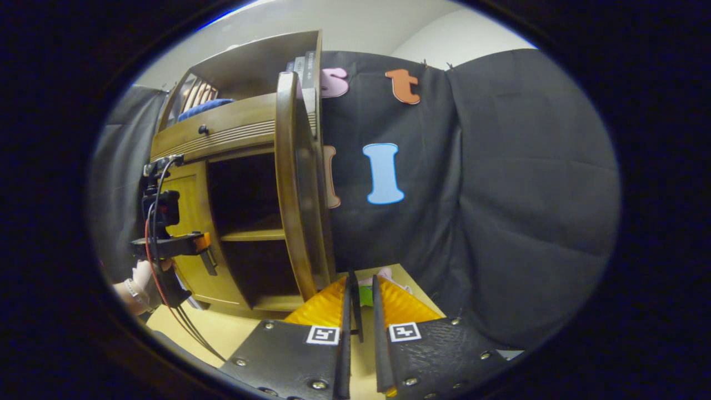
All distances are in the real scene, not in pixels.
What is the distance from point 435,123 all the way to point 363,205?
651mm

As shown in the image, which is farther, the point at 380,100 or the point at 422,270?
the point at 422,270

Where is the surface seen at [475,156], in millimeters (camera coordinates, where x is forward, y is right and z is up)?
(776, 645, 291)

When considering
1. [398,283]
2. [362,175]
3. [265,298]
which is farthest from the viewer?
[362,175]

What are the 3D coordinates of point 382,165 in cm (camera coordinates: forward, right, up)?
(81.1, 12.2, 20.5)

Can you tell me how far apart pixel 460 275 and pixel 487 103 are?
3.829 ft

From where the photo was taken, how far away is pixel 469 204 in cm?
86.6

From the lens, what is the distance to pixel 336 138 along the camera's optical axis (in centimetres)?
78.7

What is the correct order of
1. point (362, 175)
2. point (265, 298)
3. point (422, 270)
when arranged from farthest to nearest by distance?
point (422, 270) > point (362, 175) > point (265, 298)

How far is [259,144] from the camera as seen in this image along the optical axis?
317 millimetres

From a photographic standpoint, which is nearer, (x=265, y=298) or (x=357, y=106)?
(x=265, y=298)

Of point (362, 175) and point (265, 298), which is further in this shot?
point (362, 175)

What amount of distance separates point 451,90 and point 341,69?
69.2cm

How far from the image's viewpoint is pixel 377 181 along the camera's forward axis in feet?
2.691

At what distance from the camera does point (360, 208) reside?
0.843 metres

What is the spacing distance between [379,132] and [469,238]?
0.833 m

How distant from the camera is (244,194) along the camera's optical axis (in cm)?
63.4

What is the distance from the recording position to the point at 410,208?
0.875m

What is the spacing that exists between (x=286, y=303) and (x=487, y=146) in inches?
45.58

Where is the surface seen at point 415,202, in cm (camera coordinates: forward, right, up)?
(87.3, 30.3, 1.1)

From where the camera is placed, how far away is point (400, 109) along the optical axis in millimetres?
789

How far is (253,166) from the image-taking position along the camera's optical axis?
60.8cm

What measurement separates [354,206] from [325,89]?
2.369ft
